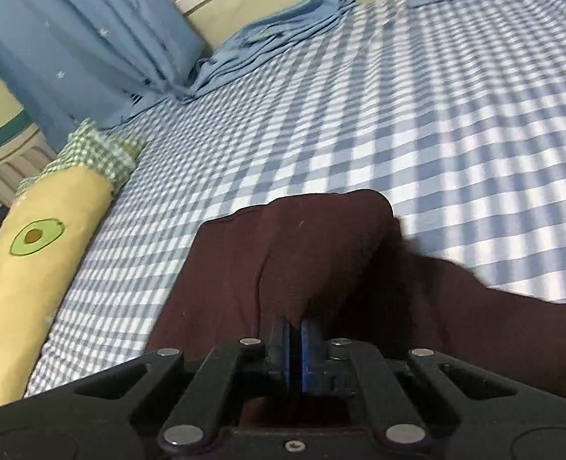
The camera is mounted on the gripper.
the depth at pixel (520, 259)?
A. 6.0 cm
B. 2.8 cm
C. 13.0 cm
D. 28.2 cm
D. 28.2 cm
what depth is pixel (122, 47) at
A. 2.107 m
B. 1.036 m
B. 1.036 m
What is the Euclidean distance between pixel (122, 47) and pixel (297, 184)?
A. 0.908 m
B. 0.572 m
A. 0.908 m
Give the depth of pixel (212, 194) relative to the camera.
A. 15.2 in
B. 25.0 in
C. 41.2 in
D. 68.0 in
B. 25.0 in
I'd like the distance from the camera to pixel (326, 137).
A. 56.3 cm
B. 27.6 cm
A. 56.3 cm
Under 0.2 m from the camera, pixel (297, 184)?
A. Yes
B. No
B. No
